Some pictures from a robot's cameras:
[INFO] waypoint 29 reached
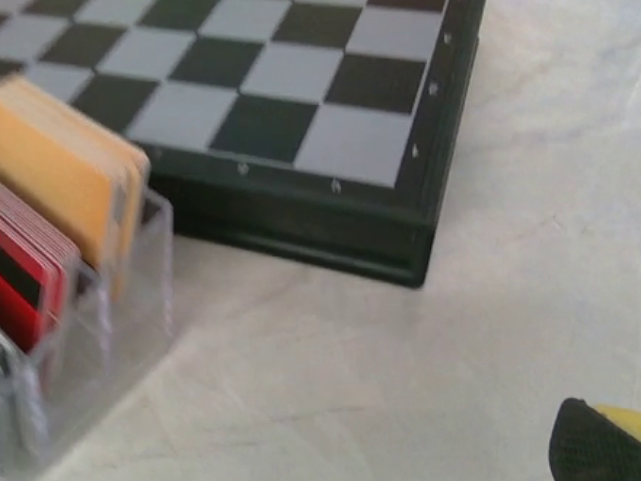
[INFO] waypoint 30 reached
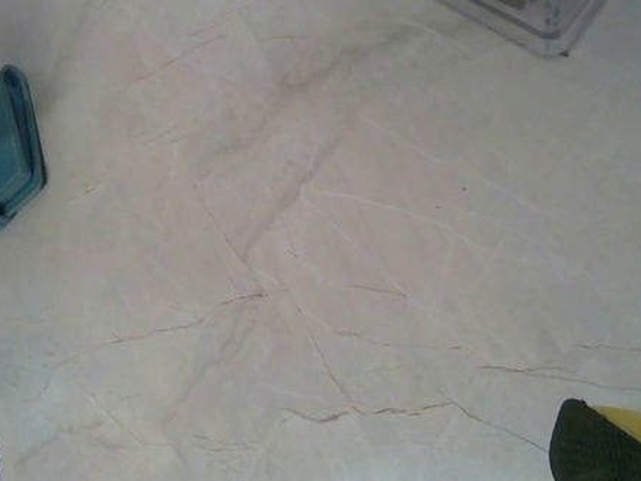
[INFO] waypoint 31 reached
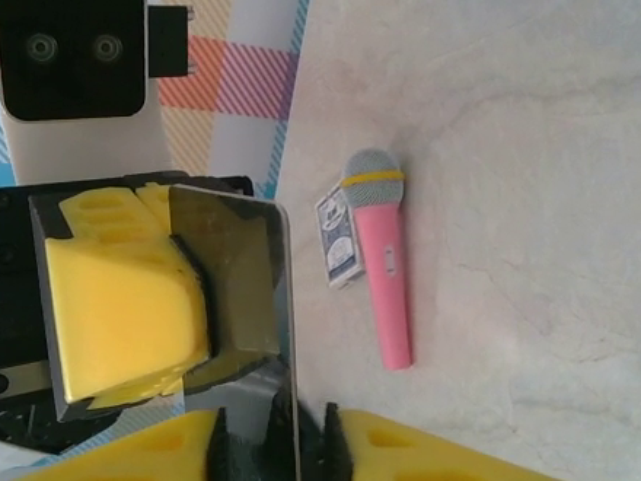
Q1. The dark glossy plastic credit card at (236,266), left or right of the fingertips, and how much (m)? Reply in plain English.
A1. It comes to 0.006 meters left.

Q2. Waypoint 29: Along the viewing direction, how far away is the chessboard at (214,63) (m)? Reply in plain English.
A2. It's about 0.283 meters away.

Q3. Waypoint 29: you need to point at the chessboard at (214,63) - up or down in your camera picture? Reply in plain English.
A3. Up, toward the chessboard at (214,63).

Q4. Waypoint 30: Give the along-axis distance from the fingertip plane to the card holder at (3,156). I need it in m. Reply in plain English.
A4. 0.245 meters or so.

